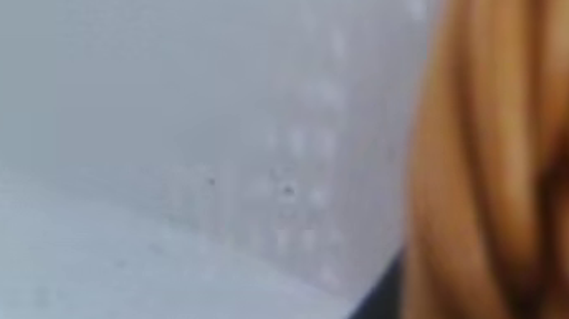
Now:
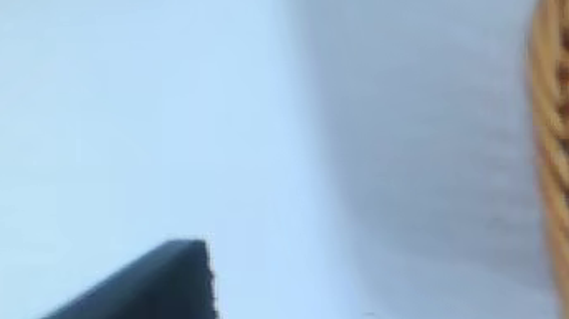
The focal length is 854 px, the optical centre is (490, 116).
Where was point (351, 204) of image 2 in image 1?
[19, 143]
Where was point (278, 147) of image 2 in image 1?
out of view
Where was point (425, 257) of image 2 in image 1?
[170, 241]
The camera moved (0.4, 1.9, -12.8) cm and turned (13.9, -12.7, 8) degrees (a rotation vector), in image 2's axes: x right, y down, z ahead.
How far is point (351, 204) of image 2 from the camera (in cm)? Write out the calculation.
Same point in image 1: (19, 143)
Lens distortion: small
With the camera's turn undone = (19, 143) rotated by (-13.9, 12.7, -8) degrees = (249, 395)
Parallax in y = 395 - 204 = 191 px
Pixels from centre = 395 - 116 = 279 px
Depth = (focal length * move down - pixels from centre * move ahead) / parallax = (854 * 1.9 - 279 * (-12.8)) / 191 = (1622.6 - (-3571.2)) / 191 = 5193.8 / 191 = 27.2 cm
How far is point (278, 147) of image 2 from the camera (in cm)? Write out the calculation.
Same point in image 1: out of view, so can't triangulate
Depth: about 26.5 cm
